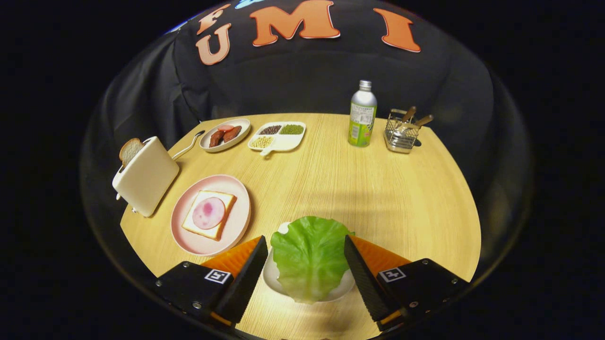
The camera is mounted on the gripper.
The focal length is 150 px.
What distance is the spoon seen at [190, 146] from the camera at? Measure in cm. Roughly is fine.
48
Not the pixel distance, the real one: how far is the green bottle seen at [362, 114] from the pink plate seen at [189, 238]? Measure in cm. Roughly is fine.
47
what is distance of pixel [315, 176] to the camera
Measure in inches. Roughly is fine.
13
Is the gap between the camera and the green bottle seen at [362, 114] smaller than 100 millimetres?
no
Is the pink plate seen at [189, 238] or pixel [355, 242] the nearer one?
pixel [355, 242]
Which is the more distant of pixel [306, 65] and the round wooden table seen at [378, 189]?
pixel [306, 65]
